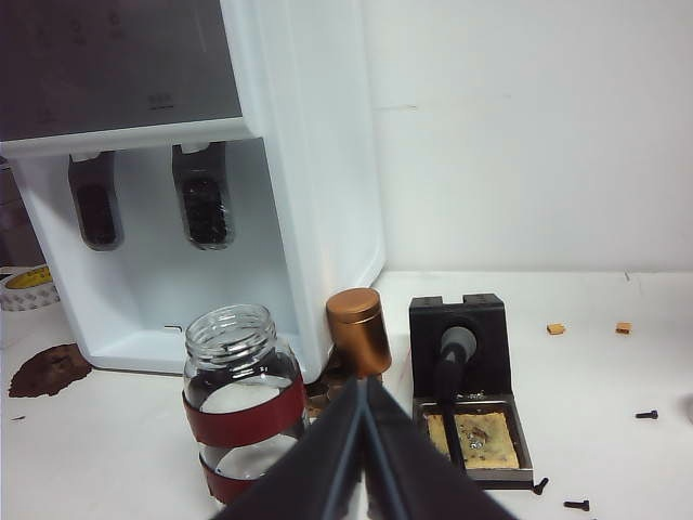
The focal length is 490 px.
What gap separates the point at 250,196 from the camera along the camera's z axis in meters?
0.396

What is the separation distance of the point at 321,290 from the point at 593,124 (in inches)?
13.01

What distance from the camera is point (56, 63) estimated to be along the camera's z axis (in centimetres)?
34.5

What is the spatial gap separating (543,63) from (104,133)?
40.7cm

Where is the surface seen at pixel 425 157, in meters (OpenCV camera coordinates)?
(0.082, -0.115, 0.560)

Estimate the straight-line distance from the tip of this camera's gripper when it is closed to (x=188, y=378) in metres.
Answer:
0.188

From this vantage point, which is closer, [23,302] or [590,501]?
[590,501]

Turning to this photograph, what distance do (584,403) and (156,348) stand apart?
1.236 ft

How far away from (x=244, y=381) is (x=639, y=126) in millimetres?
462

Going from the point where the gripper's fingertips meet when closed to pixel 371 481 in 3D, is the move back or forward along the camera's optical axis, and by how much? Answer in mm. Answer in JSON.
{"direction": "back", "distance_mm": 28}

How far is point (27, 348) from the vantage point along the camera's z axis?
55.4 cm

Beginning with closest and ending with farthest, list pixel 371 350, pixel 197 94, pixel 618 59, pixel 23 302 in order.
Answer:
pixel 197 94
pixel 371 350
pixel 618 59
pixel 23 302

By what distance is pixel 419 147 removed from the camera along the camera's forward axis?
1.827 ft

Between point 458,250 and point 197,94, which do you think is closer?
point 197,94

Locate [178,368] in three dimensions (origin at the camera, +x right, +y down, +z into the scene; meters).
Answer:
(-0.160, 0.100, 0.452)

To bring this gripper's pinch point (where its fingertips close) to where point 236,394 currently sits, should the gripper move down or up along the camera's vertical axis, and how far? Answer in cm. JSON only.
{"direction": "down", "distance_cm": 3.2}

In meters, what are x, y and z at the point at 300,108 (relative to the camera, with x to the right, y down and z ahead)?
(-0.039, -0.113, 0.371)

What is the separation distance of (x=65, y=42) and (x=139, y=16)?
0.063 m

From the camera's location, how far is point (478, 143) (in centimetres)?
54.0

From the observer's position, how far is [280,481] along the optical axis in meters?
0.068

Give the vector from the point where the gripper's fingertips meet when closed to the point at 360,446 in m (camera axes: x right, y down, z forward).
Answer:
(0.010, -0.007, -0.017)

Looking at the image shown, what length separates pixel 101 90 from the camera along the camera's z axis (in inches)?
13.56

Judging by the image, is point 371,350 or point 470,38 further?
point 470,38

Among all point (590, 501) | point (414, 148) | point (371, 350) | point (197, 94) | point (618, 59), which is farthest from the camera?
point (414, 148)

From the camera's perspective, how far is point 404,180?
1.891 ft

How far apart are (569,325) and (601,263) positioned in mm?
133

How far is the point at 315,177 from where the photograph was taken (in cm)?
39.9
